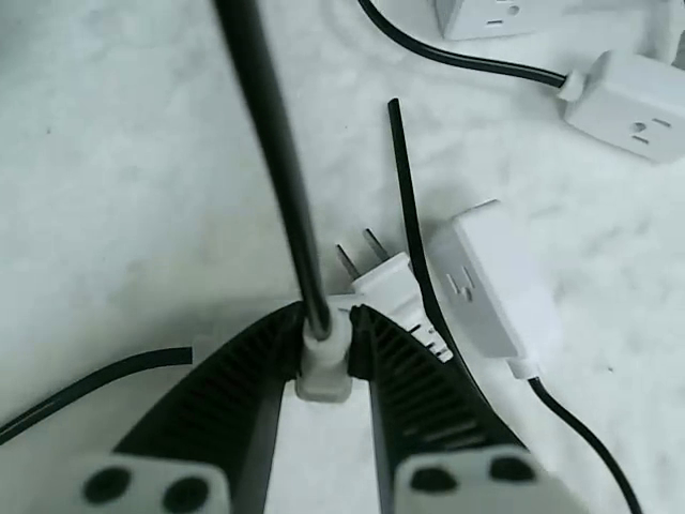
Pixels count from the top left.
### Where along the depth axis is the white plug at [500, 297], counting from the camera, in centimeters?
14.6 cm from the camera.

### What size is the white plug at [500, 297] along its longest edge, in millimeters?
About 53 mm, I think.

